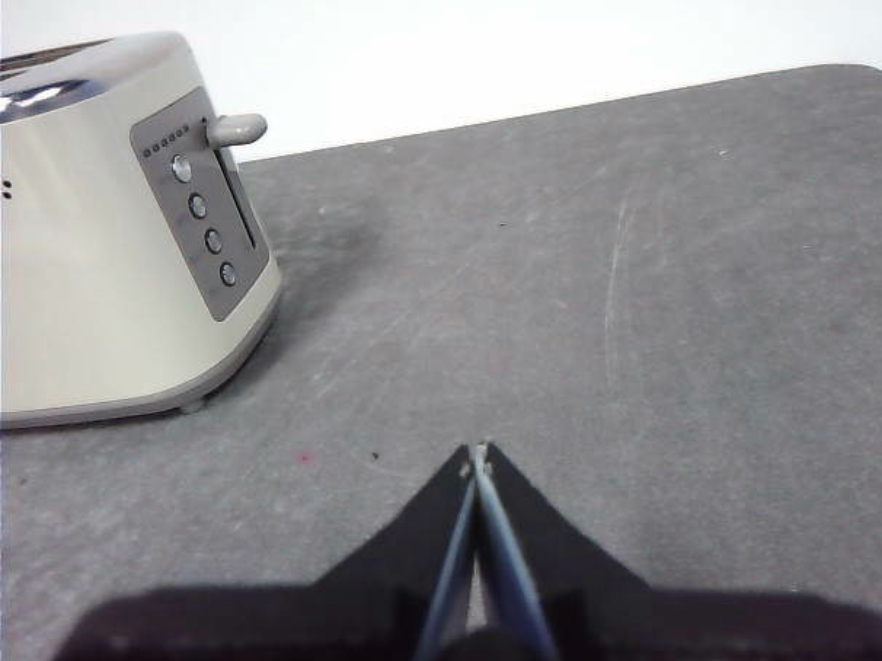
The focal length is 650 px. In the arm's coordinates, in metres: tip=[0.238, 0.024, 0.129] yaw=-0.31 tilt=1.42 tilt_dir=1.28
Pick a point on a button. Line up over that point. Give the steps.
Button: pixel (182, 169)
Spot straight below the gripper: below the image
Offset right in the image ~ -0.152 m
Offset up in the image ~ 0.245 m
Image right, in the arm's axes = (cos(yaw), sin(yaw)) = (cos(-0.31), sin(-0.31)) = (0.952, -0.305)
Image up, in the arm's axes = (-sin(yaw), cos(yaw)) = (0.305, 0.952)
Move = offset right * image right + offset up * image up = -0.152 * (0.952, -0.305) + 0.245 * (0.305, 0.952) = (-0.070, 0.280) m
Goal = tip + move = (0.238, 0.024) + (-0.070, 0.280) = (0.168, 0.304) m
Distance to move = sqrt((-0.070)**2 + 0.280**2) = 0.289 m
Lined up already (within 0.02 m)? 0.289 >= 0.02, so no
